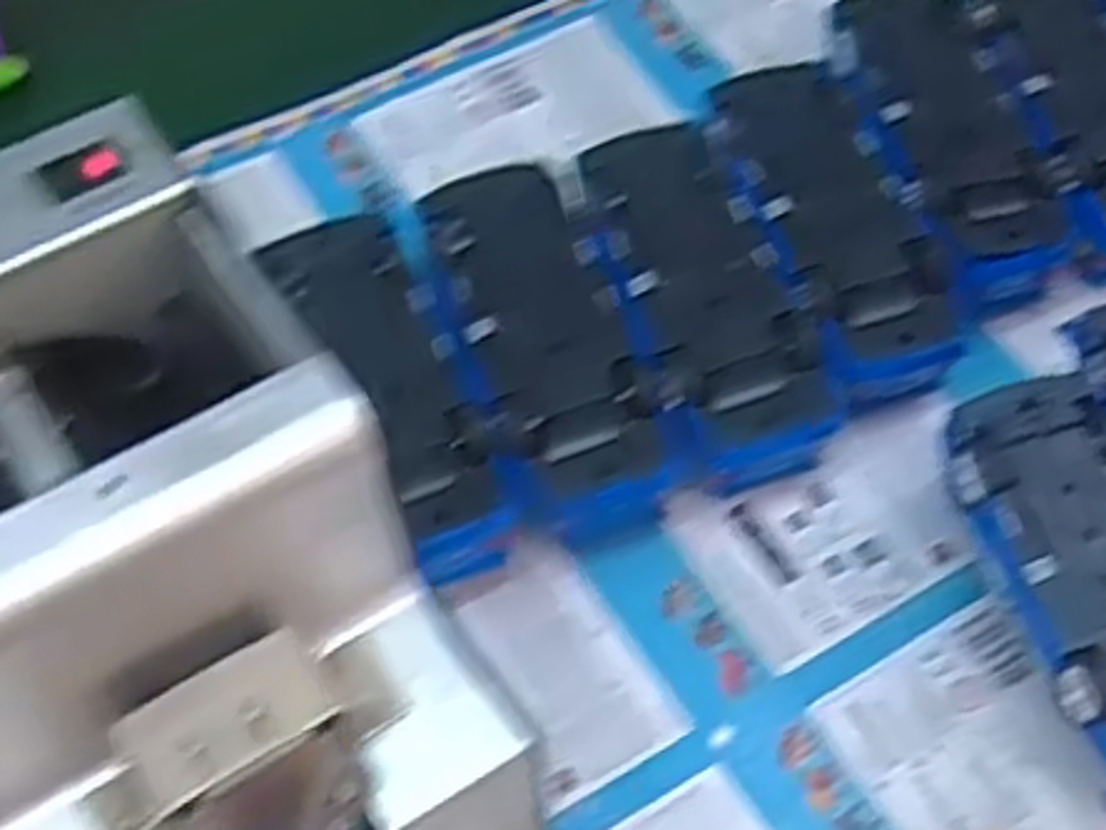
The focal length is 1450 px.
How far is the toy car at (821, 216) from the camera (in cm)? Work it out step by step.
Opposite edges: (760, 70), (927, 390)
True size ~ 12.3 cm
Apparent size = sqrt((927 - 760)**2 + (390 - 70)**2) = 361 px
Distance = focal length * true size / apparent size = 1450 * 12.3 / 361 = 49.4 cm
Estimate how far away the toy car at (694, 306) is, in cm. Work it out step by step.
Opposite edges: (637, 131), (787, 475)
True size ~ 12.3 cm
Apparent size = sqrt((787 - 637)**2 + (475 - 131)**2) = 375 px
Distance = focal length * true size / apparent size = 1450 * 12.3 / 375 = 47.6 cm
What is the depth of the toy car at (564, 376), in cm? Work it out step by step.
Opposite edges: (485, 171), (615, 534)
True size ~ 12.5 cm
Apparent size = sqrt((615 - 485)**2 + (534 - 171)**2) = 386 px
Distance = focal length * true size / apparent size = 1450 * 12.5 / 386 = 47.0 cm
